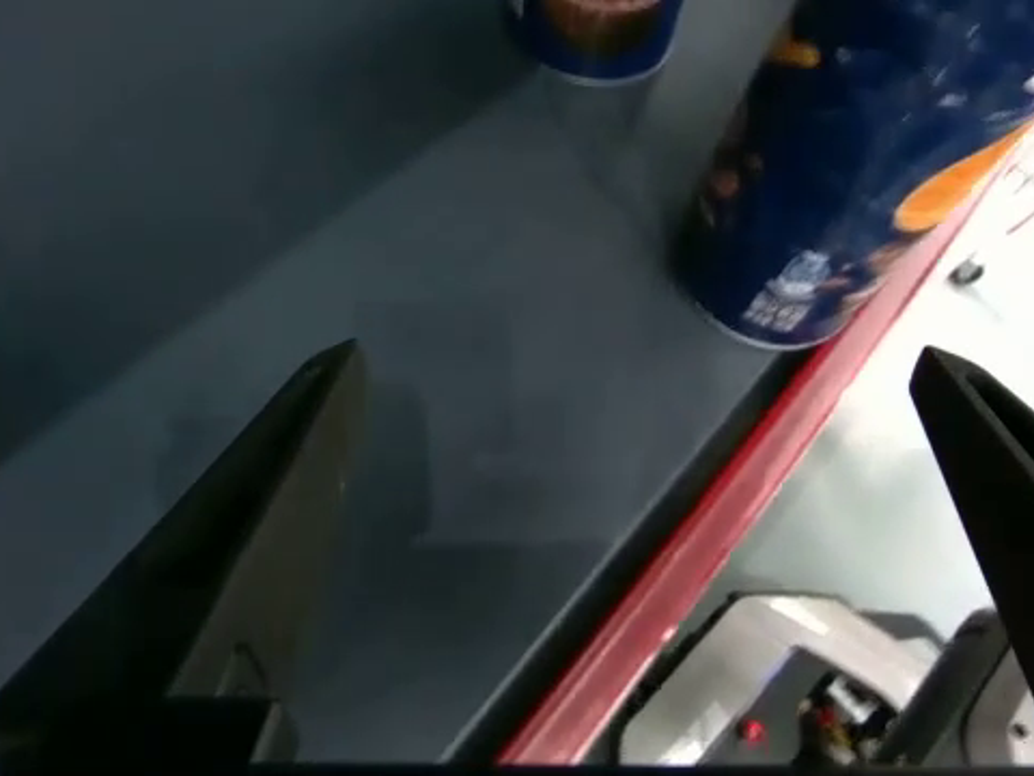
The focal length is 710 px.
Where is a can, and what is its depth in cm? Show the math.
Location: (599, 42)
Endpoints: (520, 43), (671, 43)
Size in pixels = 671 − 520 = 151 px
True size ≈ 5.7 cm
Distance = focal length × true size ÷ size in pixels = 710 × 5.7 ÷ 151 = 26.8 cm
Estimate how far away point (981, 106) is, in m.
0.14
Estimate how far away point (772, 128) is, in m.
0.17
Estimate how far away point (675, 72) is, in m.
0.28
